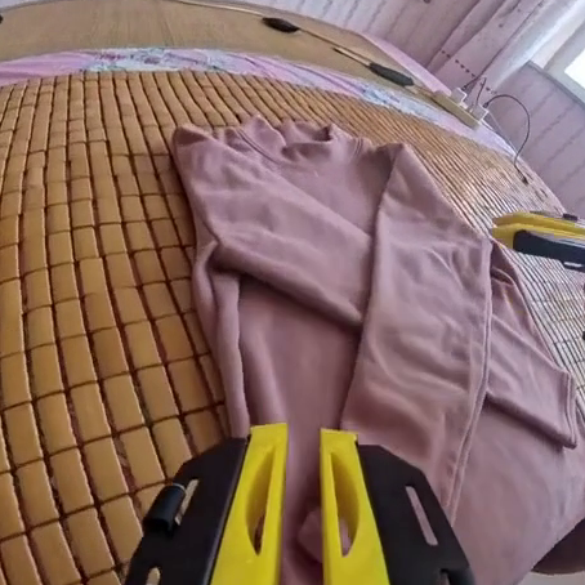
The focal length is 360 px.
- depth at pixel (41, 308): 11.1 in
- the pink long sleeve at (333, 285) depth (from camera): 14.8 in
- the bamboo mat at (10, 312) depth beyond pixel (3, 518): 4.0 in
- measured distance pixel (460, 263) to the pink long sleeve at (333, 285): 9.1 in
